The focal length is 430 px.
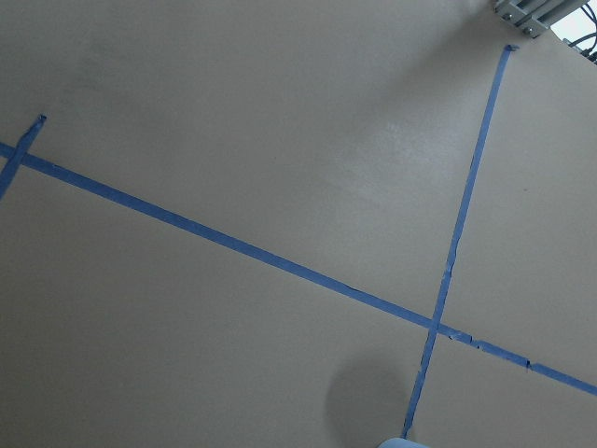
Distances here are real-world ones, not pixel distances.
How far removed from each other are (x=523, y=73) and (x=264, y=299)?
1.354ft

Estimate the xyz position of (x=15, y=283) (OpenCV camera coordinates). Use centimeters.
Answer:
(-21.2, 4.2, 32.3)

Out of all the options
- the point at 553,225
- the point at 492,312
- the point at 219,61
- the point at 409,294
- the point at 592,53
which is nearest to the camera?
the point at 219,61

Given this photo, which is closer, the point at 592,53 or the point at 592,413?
the point at 592,413

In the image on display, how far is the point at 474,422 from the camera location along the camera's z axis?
438mm

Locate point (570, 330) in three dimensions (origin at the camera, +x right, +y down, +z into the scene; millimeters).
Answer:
(310, 119, 494)

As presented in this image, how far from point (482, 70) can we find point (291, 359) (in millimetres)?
386

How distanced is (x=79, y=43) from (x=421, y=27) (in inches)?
13.57

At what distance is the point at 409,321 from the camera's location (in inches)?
16.84

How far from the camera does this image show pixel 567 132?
532 millimetres

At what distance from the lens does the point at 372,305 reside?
16.41 inches

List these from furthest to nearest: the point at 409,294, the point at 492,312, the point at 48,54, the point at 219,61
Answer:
1. the point at 492,312
2. the point at 409,294
3. the point at 219,61
4. the point at 48,54

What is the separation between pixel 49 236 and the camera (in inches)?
13.18

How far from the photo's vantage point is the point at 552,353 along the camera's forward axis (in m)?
0.481

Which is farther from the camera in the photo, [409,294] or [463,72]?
[463,72]

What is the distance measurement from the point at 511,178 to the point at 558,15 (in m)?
0.199

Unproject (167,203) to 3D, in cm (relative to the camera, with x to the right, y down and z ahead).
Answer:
(-11.1, -2.0, 36.6)

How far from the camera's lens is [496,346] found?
45.8 cm

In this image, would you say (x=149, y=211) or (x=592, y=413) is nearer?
(x=149, y=211)

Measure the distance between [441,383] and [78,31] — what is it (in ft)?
1.510

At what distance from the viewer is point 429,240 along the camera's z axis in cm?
44.7

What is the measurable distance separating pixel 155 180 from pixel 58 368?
162 mm

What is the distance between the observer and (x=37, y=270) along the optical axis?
12.96 inches
